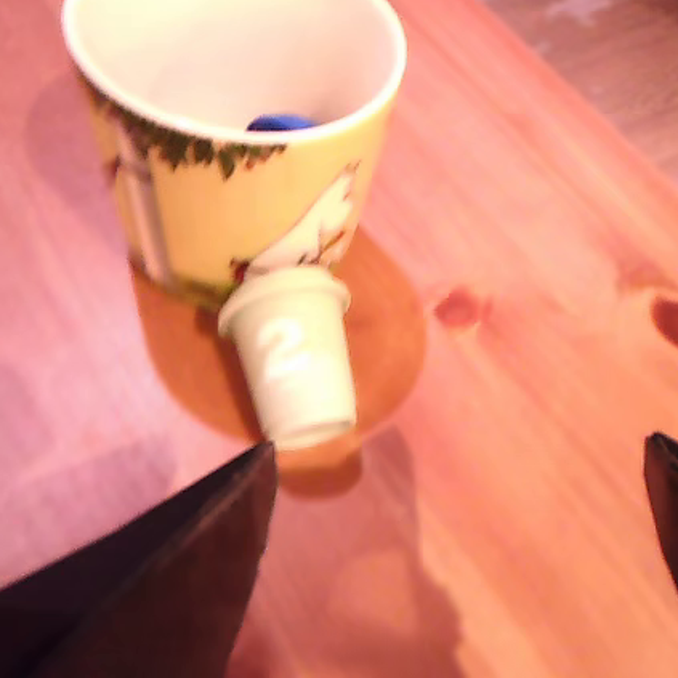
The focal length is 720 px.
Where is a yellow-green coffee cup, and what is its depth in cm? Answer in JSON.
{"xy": [201, 29], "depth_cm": 21.3}
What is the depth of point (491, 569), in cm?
19.3
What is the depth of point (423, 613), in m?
0.183
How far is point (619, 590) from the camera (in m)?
0.197
